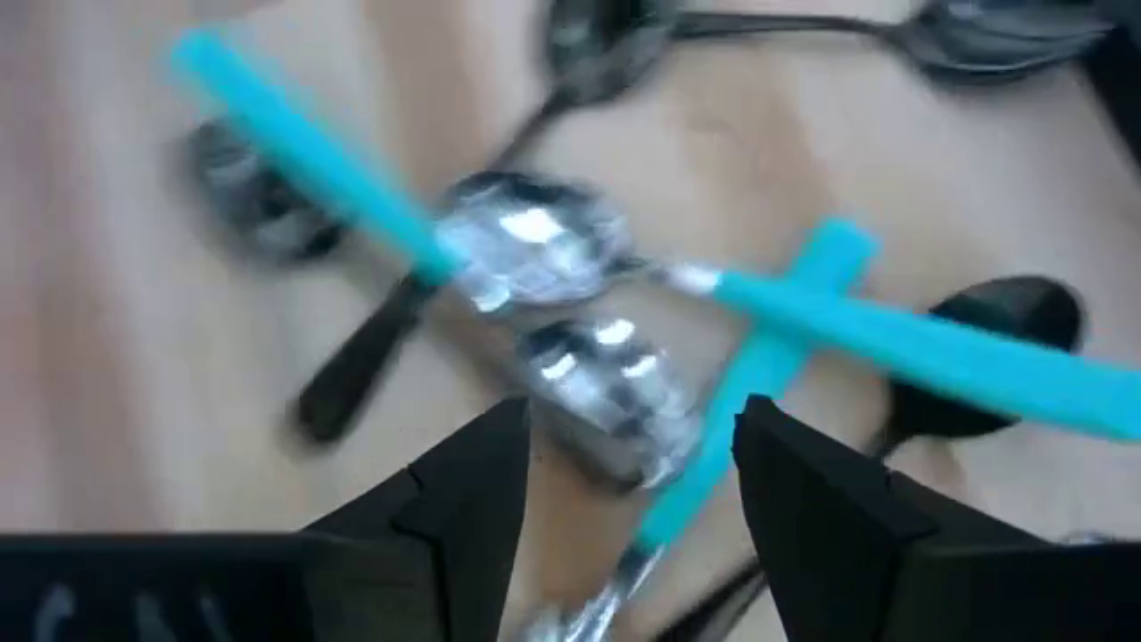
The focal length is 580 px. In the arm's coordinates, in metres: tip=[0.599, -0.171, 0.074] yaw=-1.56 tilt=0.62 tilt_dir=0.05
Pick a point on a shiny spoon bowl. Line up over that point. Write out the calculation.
Shiny spoon bowl: at (598, 378)
Spot straight below the gripper: (623, 438)
Gap right in the image: about -0.007 m
Gap up in the image: about 0.016 m
Image right, in the arm's axes = (cos(yaw), sin(yaw)) = (cos(-1.56), sin(-1.56)) = (0.011, -1.000)
Image up, in the arm's axes = (-sin(yaw), cos(yaw)) = (1.000, 0.011)
Move = gap right * image right + gap up * image up = -0.007 * (0.011, -1.000) + 0.016 * (1.000, 0.011) = (0.016, 0.007) m
Target = tip + move = (0.599, -0.171) + (0.016, 0.007) = (0.615, -0.164) m
Length of the move = sqrt(0.016^2 + 0.007^2) = 0.017 m
Lined up to begin with (within 0.02 m)? 0.017 < 0.02, so yes
